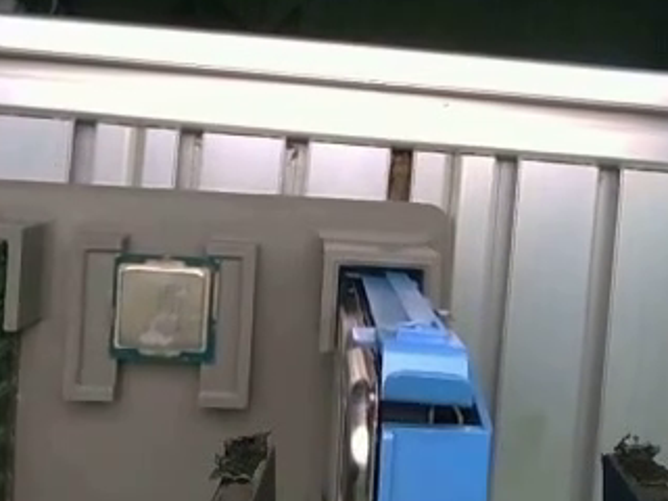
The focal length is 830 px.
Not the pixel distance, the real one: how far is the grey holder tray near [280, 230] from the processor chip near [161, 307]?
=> 5.0 cm
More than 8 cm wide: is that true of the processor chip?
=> No
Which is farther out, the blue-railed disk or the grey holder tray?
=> The grey holder tray
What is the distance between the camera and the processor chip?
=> 28.8 cm
